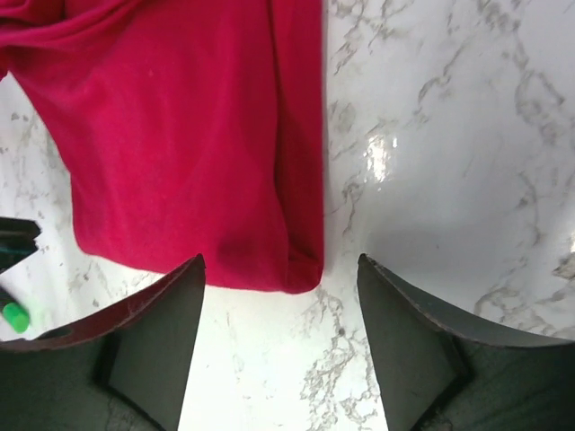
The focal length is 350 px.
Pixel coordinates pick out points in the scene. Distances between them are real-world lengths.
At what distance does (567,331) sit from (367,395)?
0.293 ft

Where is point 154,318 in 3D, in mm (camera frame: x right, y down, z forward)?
(-34, 26, 90)

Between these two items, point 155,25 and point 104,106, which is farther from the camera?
point 104,106

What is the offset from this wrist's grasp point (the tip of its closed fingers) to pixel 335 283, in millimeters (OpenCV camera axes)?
(25, 10, 14)

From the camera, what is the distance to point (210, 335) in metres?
0.227

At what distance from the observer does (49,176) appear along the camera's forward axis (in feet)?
0.995

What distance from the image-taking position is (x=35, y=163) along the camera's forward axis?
0.314 metres

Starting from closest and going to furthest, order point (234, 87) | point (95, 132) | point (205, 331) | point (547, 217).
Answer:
point (547, 217)
point (234, 87)
point (95, 132)
point (205, 331)

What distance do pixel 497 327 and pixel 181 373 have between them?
0.091 m

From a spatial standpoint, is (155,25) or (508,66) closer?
(508,66)

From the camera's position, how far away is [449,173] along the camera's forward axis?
12.5cm

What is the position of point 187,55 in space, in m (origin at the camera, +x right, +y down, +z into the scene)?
(-0.041, -0.067, 0.146)

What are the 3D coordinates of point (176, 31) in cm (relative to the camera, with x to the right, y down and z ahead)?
(-4.5, -7.7, 14.5)

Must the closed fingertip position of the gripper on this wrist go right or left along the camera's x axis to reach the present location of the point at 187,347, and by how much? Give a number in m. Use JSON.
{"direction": "left", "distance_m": 0.032}

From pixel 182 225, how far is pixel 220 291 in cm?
5.9

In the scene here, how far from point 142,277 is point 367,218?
0.183 m

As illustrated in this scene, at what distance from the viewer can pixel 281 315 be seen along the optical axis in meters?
0.187

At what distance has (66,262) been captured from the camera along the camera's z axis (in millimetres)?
326

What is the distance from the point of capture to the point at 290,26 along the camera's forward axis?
0.135m

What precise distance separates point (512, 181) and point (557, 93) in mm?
28

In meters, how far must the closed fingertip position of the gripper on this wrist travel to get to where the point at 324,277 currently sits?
0.027

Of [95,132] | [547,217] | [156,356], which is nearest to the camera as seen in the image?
[156,356]

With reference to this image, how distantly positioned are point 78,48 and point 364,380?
0.697 ft

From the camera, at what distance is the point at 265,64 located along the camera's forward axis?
13.6cm

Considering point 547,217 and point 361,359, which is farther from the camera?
point 361,359

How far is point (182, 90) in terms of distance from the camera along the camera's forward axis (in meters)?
0.151

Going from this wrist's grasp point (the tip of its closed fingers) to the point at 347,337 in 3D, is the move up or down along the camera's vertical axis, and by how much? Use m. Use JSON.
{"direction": "down", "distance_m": 0.037}
